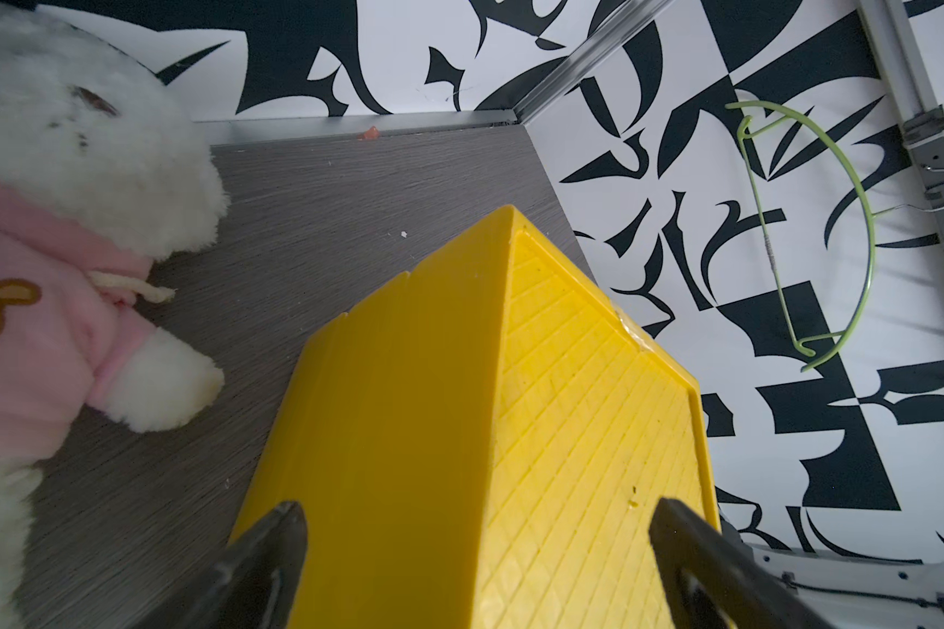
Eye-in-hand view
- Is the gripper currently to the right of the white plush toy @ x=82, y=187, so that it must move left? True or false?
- true
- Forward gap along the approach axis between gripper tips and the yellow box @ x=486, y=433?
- approx. 1.0 inches
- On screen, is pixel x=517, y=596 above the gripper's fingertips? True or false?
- false
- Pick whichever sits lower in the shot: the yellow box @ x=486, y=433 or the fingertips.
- the fingertips
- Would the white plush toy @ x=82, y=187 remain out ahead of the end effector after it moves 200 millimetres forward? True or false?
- false
